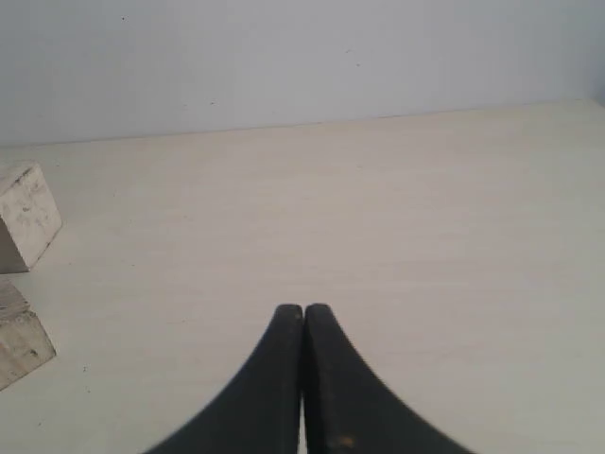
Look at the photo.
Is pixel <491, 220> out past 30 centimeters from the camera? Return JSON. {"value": true}
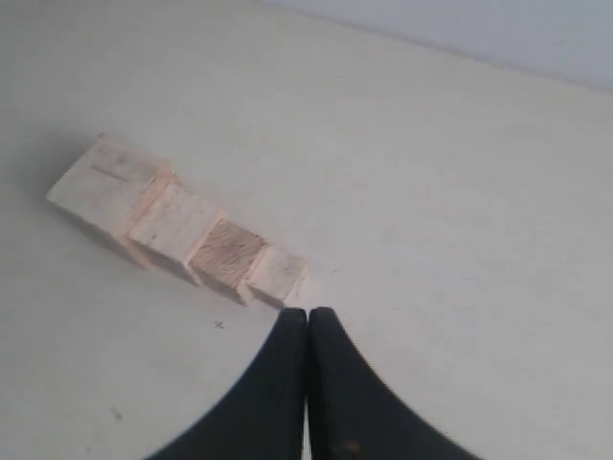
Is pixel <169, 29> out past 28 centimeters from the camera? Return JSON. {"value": true}
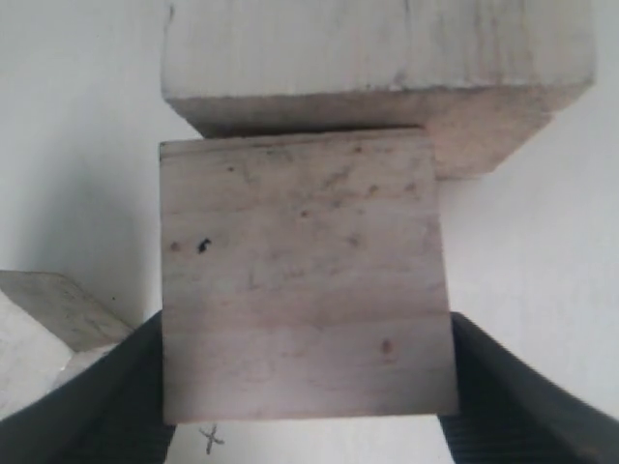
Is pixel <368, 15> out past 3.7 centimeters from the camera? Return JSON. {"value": true}
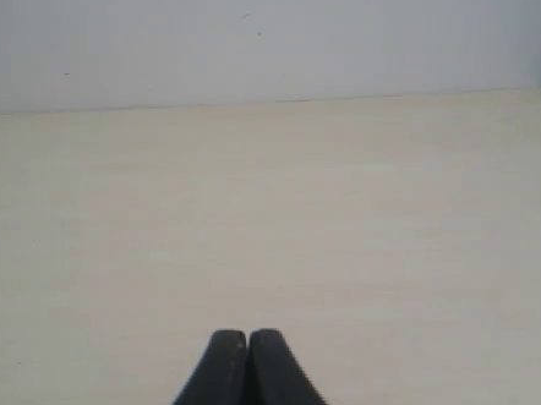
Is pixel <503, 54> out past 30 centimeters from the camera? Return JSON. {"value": true}
